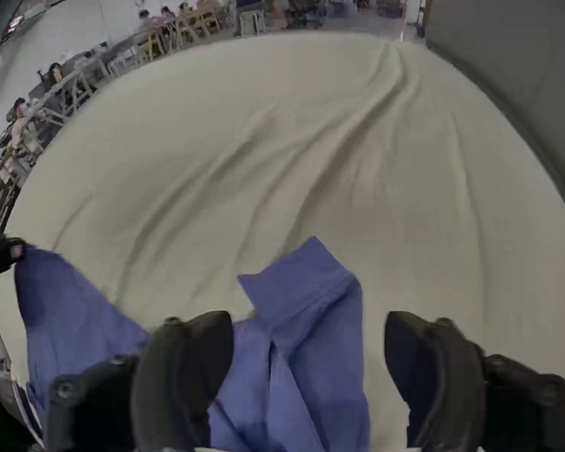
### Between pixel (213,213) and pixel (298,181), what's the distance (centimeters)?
10.4

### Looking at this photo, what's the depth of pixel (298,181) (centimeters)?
24.3

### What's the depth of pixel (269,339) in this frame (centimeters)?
12.8

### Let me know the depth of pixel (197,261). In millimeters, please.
209

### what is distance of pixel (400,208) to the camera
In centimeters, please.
20.8

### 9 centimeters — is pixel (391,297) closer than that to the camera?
no

